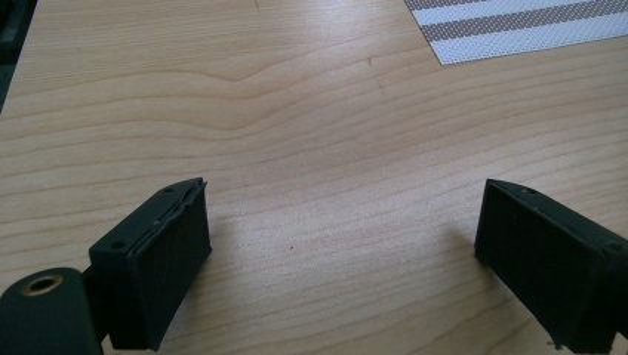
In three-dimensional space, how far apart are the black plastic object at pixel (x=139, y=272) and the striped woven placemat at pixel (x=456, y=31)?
0.157 m or so.
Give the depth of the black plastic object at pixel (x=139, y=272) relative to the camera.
It's 0.069 m away.
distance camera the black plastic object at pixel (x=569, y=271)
0.072 m from the camera.
